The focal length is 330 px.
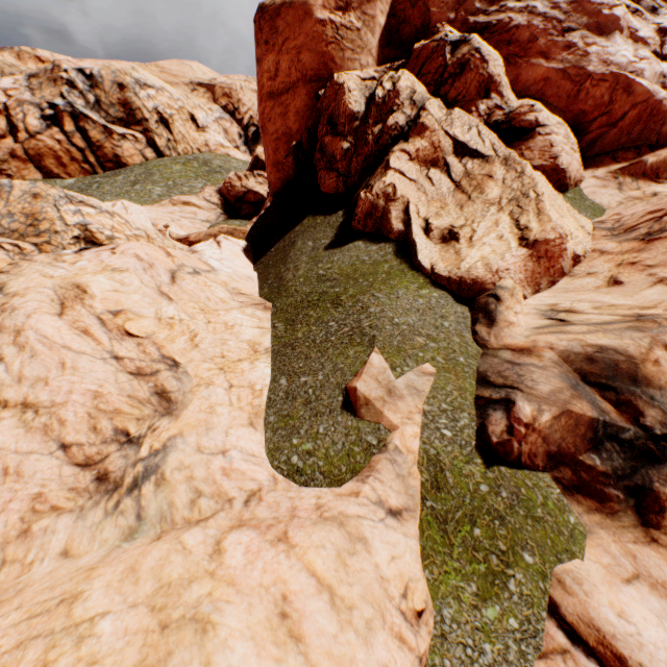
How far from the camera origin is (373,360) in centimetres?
377

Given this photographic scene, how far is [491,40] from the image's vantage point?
829cm

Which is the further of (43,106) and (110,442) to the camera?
(43,106)

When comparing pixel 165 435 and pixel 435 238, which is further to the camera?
pixel 435 238

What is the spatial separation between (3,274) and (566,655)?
6.76 metres

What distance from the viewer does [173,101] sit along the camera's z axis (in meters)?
55.5

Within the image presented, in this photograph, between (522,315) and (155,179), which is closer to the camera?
(522,315)

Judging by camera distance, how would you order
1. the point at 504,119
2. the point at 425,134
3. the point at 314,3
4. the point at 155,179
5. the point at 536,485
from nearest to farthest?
the point at 536,485 < the point at 425,134 < the point at 504,119 < the point at 314,3 < the point at 155,179

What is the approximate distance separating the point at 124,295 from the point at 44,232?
16184 mm

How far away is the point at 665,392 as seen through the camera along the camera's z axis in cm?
338

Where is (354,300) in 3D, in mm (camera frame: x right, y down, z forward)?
(297, -456, 4629)

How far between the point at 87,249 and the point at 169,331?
229 cm

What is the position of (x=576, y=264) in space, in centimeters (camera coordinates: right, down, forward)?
(395, -112, 541)

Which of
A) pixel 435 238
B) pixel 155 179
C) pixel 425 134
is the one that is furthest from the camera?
pixel 155 179

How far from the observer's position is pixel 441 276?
15.5 ft

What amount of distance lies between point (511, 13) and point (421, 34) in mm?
2143

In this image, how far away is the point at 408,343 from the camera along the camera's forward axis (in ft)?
13.0

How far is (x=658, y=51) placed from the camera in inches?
302

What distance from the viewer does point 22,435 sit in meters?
2.98

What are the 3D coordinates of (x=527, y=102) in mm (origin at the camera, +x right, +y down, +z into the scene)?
(4246, -5043, 7285)

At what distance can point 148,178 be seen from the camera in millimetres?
42594

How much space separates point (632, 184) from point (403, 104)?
5200 millimetres

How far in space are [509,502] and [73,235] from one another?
20.6 metres
